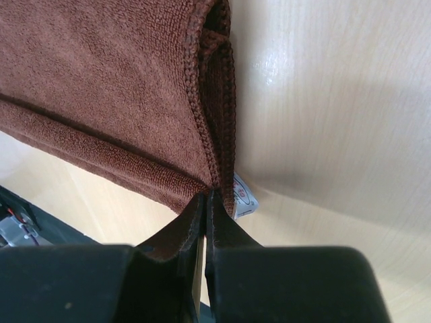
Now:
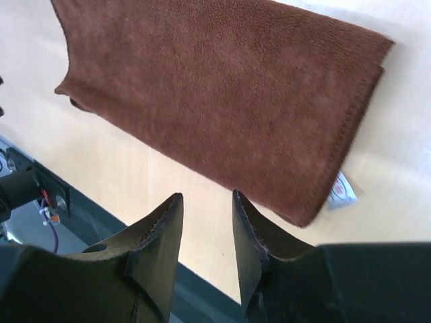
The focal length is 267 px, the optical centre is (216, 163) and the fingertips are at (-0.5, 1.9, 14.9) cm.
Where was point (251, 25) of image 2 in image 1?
[54, 5]
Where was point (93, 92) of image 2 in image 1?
out of view
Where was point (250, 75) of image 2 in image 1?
[92, 71]
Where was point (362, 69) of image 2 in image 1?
[178, 47]
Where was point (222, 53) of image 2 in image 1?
[53, 48]
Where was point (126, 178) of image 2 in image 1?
[63, 193]
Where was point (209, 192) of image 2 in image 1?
[131, 202]
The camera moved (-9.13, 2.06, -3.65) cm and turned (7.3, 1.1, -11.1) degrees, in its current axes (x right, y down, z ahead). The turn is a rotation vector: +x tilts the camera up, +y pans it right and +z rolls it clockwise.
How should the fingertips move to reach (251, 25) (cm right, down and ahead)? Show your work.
Match in image 1: (54, 5)
Lens distortion: small
Without the rotation = (54, 5) rotated by (-7.3, -1.1, 11.1) degrees = (87, 20)
Parallax in x = 87 - 251 = -164 px
Pixels from centre = 87 - 216 = -129 px
Depth = (focal length · move right - pixels from centre · move ahead) / parallax = (267 · (-9.13) - (-129) · (-3.65)) / (-164) = (-2437.71 - 470.85) / (-164) = -2908.56 / (-164) = 17.7 cm
Right of the camera ≈ 2.3 cm
Down from the camera ≈ -9.3 cm
From the fingertips = (right, down, depth) - fingertips = (2.3, -9.3, 17.7) - (-0.5, 1.9, 14.9) = (2.8, -11.2, 2.8) cm
Would the fingertips close on that exact spot? no
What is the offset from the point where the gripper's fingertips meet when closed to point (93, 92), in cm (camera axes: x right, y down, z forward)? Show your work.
Match in image 1: out of view, so can't triangulate
Depth ≈ 29.6 cm
Right of the camera ≈ -13.8 cm
Down from the camera ≈ -7.9 cm
From the fingertips = (right, down, depth) - fingertips = (-13.8, -7.9, 29.6) - (-0.5, 1.9, 14.9) = (-13.3, -9.8, 14.7) cm
Would the fingertips close on that exact spot? no
